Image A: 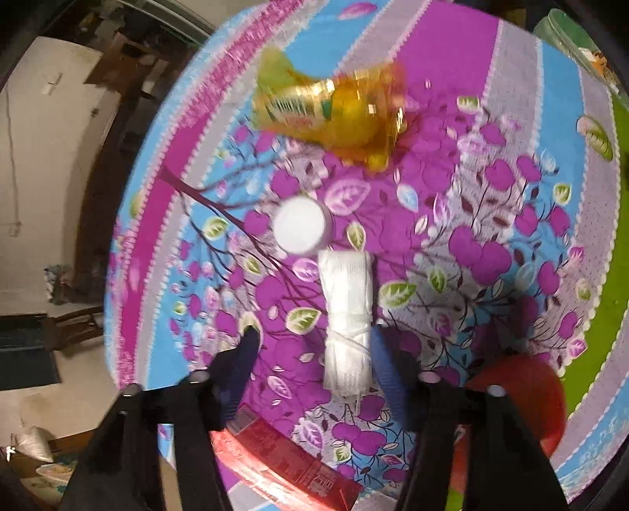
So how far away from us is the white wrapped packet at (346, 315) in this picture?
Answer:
about 141mm
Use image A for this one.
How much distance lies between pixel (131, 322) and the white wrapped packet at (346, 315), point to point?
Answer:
about 368mm
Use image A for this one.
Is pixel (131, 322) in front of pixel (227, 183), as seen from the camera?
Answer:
no
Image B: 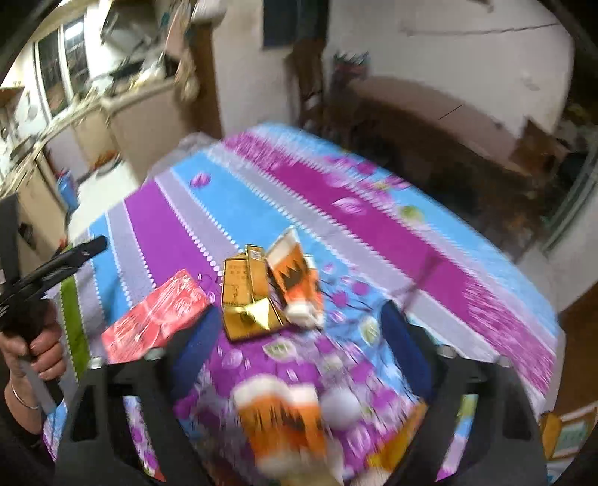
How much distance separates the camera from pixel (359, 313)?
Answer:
about 224mm
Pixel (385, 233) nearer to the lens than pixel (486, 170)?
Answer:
yes
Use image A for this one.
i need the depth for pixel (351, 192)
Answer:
about 159mm
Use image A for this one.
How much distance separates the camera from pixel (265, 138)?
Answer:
about 191mm
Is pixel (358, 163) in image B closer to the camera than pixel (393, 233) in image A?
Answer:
no
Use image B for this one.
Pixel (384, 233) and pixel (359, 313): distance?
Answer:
about 120mm
